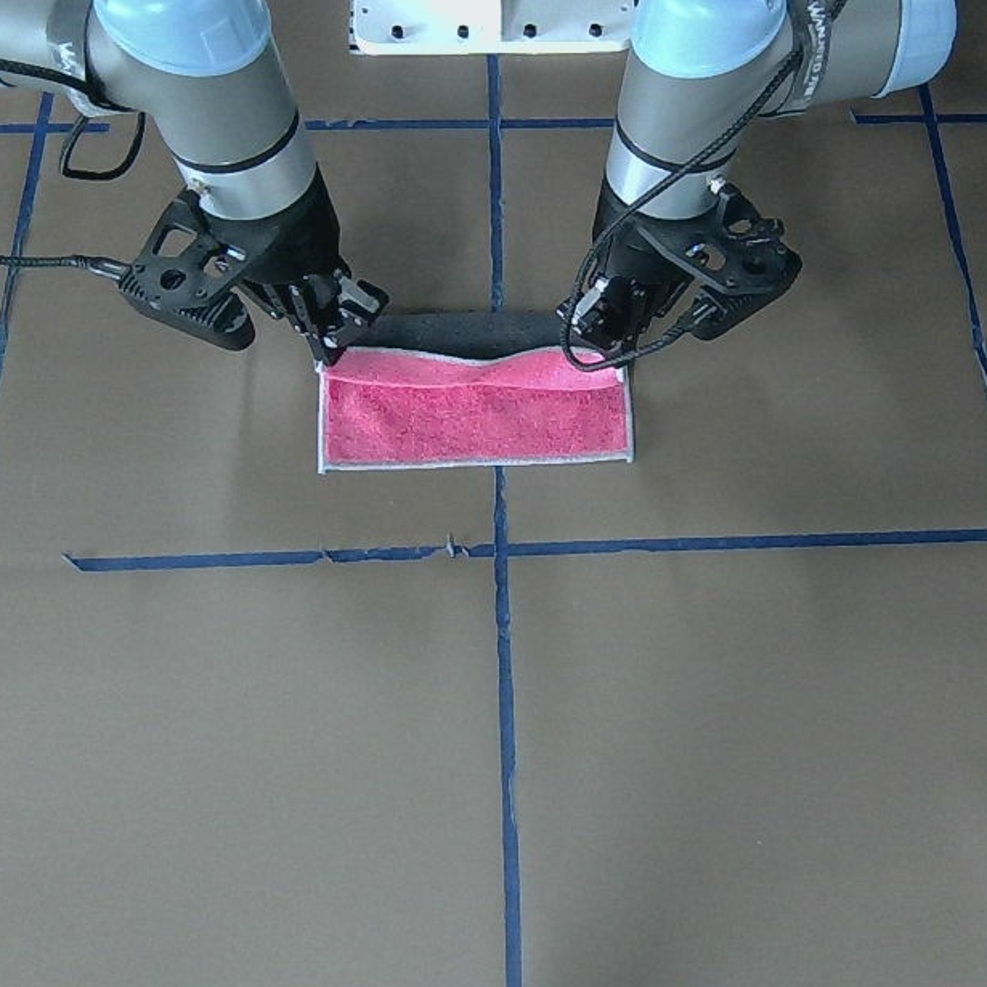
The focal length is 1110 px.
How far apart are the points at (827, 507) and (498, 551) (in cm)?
25.7
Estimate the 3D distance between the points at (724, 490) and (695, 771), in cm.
21.2
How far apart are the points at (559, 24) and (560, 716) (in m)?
0.623
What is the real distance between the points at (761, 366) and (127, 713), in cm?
54.6
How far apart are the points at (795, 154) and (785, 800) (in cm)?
55.7
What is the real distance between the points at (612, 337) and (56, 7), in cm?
39.7
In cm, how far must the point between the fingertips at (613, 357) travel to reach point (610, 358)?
2.0
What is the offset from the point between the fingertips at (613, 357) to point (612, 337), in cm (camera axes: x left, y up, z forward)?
0.3, 1.0, -6.2
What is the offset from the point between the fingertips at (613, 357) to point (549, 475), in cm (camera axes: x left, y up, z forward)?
4.9, -9.2, 0.8
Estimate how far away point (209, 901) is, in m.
0.730
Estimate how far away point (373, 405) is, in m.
0.874
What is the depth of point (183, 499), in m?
0.843
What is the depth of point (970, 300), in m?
0.943
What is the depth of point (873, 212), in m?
0.973
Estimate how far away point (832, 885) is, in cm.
75.2
